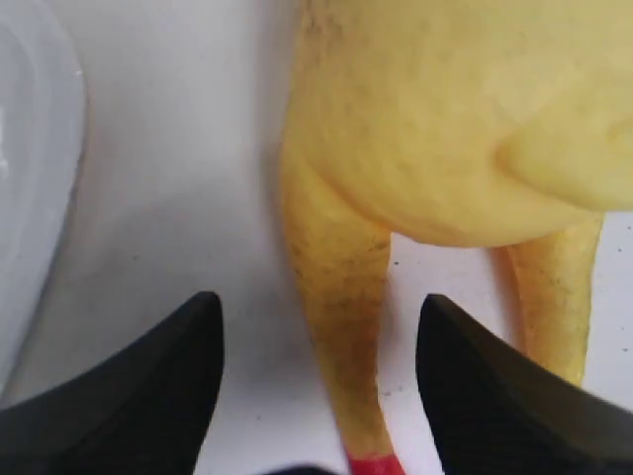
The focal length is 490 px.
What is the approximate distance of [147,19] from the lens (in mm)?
137

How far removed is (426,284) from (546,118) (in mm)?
79

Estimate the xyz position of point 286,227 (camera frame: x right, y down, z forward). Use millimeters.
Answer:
(-7, 2, 120)

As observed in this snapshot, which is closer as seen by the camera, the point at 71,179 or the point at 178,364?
the point at 178,364

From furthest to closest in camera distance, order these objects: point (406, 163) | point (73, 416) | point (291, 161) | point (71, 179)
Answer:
point (71, 179) → point (291, 161) → point (406, 163) → point (73, 416)

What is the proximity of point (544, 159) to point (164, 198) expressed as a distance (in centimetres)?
9.9

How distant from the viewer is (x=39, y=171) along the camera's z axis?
0.13m

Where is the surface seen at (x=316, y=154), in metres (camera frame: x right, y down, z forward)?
(0.000, -0.013, 0.100)

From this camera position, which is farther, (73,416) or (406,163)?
(406,163)

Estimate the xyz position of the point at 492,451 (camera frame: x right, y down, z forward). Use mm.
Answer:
(24, 32, 67)

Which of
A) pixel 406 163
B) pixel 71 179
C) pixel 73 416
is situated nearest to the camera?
pixel 73 416

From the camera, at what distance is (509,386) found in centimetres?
7.5

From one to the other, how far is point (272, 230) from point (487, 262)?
2.55 inches

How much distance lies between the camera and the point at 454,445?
3.27 inches

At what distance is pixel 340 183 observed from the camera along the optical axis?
3.90 inches

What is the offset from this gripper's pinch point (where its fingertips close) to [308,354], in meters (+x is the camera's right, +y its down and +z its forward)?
(-0.004, 0.006, 0.020)

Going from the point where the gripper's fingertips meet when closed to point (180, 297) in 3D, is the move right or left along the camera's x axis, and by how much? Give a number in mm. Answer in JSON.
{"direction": "left", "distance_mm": 40}

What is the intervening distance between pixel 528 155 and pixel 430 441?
0.06 m

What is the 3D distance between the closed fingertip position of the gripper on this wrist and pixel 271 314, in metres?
0.03

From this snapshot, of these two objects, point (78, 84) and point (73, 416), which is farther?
point (78, 84)

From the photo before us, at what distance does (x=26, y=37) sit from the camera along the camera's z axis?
0.13m

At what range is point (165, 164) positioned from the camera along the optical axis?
0.450 ft

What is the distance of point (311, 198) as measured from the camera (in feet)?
0.36

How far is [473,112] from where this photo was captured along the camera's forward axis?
0.08 meters

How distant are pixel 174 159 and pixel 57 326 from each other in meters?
0.06

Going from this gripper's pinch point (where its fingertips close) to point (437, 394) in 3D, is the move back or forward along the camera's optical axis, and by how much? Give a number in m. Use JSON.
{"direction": "back", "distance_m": 0.026}

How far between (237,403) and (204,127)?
0.08m
